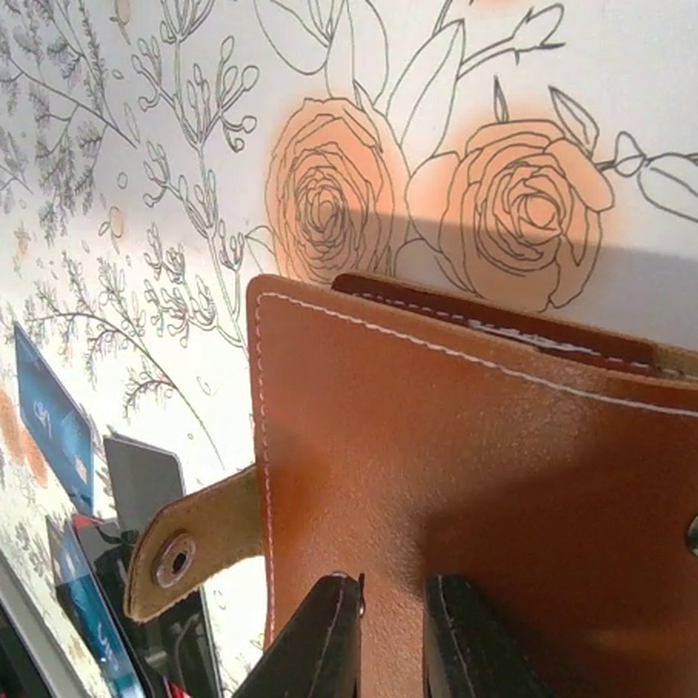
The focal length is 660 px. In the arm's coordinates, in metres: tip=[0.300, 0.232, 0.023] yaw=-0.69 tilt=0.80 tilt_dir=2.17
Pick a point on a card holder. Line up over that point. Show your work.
Card holder: at (523, 452)
Where the gripper would land: (422, 597)
Gap right in the picture: about 0.018 m
Gap up in the picture: about 0.027 m
Picture right, in the arm's axes = (cos(yaw), sin(yaw)) = (cos(-0.69), sin(-0.69)) = (0.771, -0.637)
Picture up, in the arm's axes = (-sin(yaw), cos(yaw)) = (0.637, 0.771)
Move = gap right * picture right + gap up * picture up = 0.018 * (0.771, -0.637) + 0.027 * (0.637, 0.771) = (0.031, 0.009) m
New position = tip + move = (0.300, 0.232) + (0.031, 0.009) = (0.331, 0.241) m
Distance to move = sqrt(0.031^2 + 0.009^2) = 0.032 m
Lined up to begin with (within 0.02 m)? 0.032 >= 0.02, so no
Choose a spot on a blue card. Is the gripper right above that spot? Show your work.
Blue card: at (57, 426)
Where the gripper would land: (422, 597)
Gap right in the picture: about -0.221 m
Gap up in the picture: about -0.027 m (as if seen from straight overhead; perspective puts the point's pixel above the landing spot)
Picture right, in the arm's axes = (cos(yaw), sin(yaw)) = (cos(-0.69), sin(-0.69)) = (0.771, -0.637)
Picture up, in the arm's axes = (-sin(yaw), cos(yaw)) = (0.637, 0.771)
Move = gap right * picture right + gap up * picture up = -0.221 * (0.771, -0.637) + (-0.027) * (0.637, 0.771) = (-0.188, 0.120) m
New position = tip + move = (0.300, 0.232) + (-0.188, 0.120) = (0.112, 0.352) m
Distance to move = sqrt((-0.188)^2 + 0.120^2) = 0.223 m
Lined up (within 0.02 m)? 0.223 >= 0.02, so no
